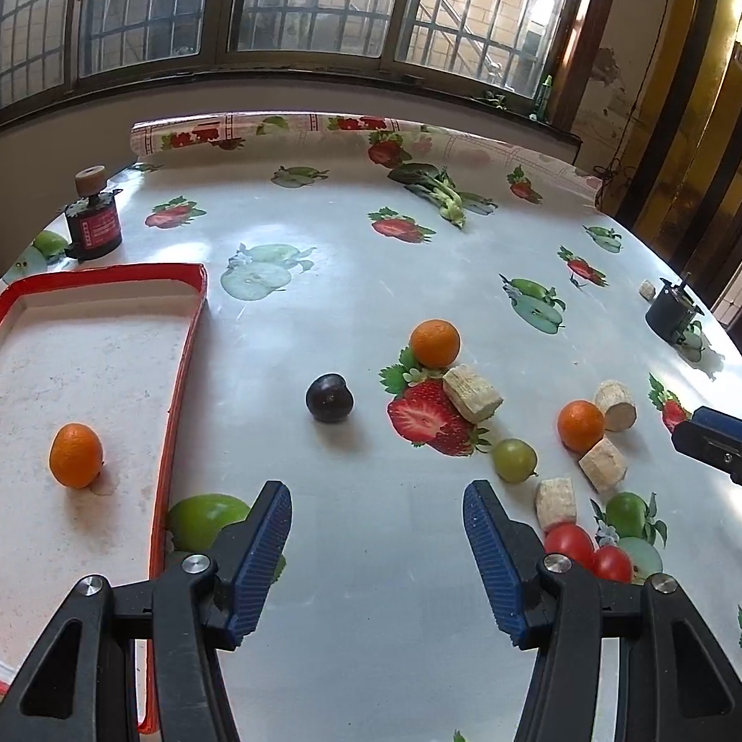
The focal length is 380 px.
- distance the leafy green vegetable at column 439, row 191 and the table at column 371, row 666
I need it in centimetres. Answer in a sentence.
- The real-world distance between the leafy green vegetable at column 439, row 191 and the table at column 371, row 666 is approximately 53.0 cm.
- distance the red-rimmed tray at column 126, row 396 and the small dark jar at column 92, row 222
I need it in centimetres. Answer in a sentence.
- The real-world distance between the red-rimmed tray at column 126, row 396 and the small dark jar at column 92, row 222 is approximately 21.6 cm.
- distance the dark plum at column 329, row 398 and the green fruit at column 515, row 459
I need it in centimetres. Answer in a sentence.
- The real-world distance between the dark plum at column 329, row 398 and the green fruit at column 515, row 459 is approximately 11.3 cm.
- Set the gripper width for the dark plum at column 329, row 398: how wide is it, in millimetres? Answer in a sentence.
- The breadth of the dark plum at column 329, row 398 is about 26 mm.
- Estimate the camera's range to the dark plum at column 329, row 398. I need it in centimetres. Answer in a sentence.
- In camera coordinates, the dark plum at column 329, row 398 has a depth of 21.5 cm.
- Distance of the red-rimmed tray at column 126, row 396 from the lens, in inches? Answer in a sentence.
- Looking through the camera, the red-rimmed tray at column 126, row 396 is about 8.1 in away.
